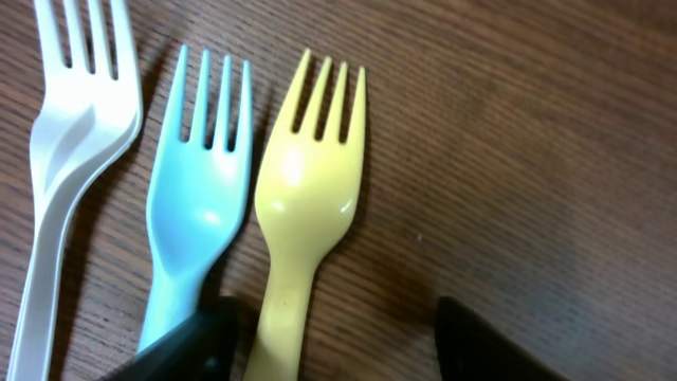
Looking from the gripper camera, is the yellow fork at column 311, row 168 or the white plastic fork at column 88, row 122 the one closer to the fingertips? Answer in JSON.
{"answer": "yellow fork"}
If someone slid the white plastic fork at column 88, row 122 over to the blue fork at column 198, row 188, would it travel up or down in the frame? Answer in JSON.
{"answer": "down"}
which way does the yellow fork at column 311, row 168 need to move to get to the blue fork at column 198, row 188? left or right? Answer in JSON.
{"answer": "left"}
